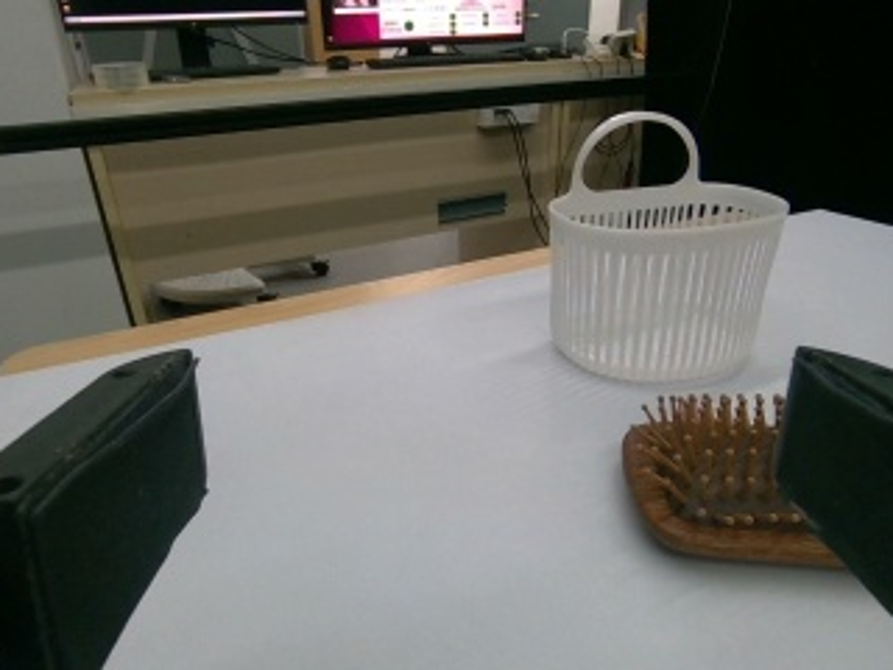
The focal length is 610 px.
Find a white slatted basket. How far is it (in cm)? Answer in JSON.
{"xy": [665, 280], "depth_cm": 31.8}
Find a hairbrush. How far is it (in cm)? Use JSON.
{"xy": [710, 473], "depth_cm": 24.4}
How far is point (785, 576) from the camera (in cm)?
22.0
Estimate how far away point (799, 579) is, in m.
0.22
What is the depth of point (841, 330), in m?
0.40
